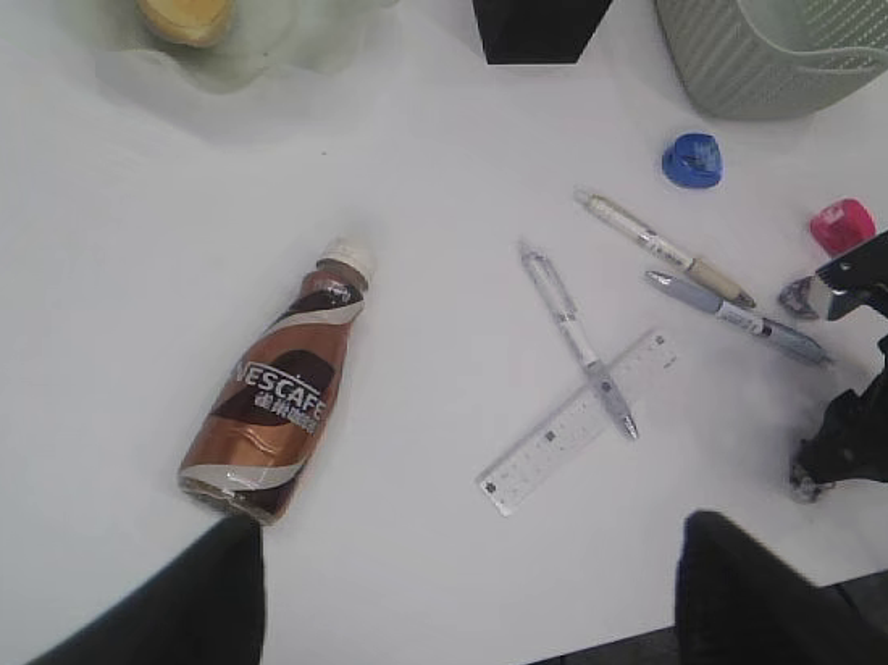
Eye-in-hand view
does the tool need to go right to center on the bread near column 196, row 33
Nope
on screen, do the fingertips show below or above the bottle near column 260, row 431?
Below
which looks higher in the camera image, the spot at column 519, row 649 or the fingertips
The fingertips
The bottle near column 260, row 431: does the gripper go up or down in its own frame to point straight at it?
Down
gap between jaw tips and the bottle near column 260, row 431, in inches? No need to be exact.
~12 in
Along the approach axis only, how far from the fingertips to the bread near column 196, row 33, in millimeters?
~406 mm
